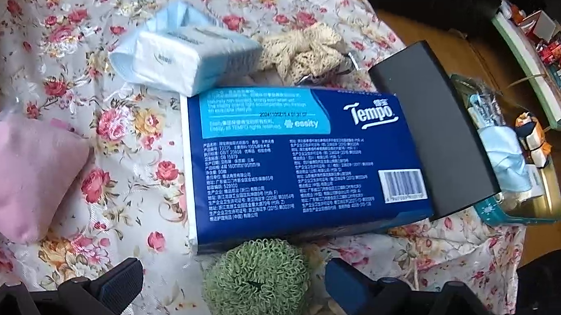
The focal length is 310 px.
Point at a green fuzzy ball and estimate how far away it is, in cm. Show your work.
Pixel: (254, 288)
Edges: (210, 310), (306, 262)
Apparent size = sqrt((306 - 210)^2 + (310 - 262)^2) = 107 px
Real size ≈ 5.5 cm
Distance = focal length * real size / apparent size = 310 * 5.5 / 107 = 15.9 cm
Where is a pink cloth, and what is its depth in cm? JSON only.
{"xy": [22, 165], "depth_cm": 15.1}
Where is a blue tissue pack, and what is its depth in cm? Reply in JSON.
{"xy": [295, 165], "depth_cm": 16.1}
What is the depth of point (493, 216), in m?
0.240
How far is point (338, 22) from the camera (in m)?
0.301
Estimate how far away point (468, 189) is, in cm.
20.1
